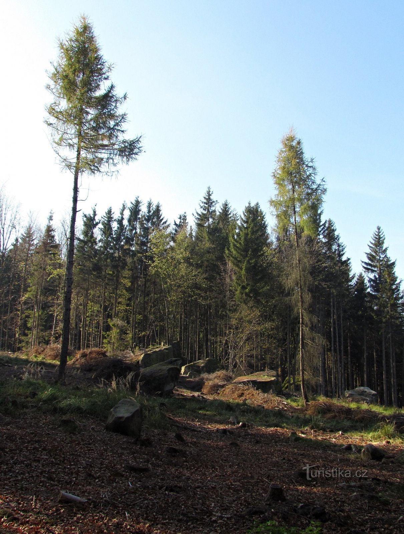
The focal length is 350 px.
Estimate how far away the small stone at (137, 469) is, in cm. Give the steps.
Edge pixels: (124, 467), (149, 470)
True span ≈ 37.5 cm
Span in pixels = √((149 − 124)² + (470 − 467)²) = 25 px
Distance from the camera = focal length × true span / span in pixels = 350 × 37.5 / 25 = 525.0 cm
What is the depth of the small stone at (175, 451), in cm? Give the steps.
Edge pixels: (165, 449), (186, 455)
True span ≈ 39.5 cm
Span in pixels = √((186 − 165)² + (455 − 449)²) = 22 px
Distance from the camera = focal length × true span / span in pixels = 350 × 39.5 / 22 = 628.4 cm
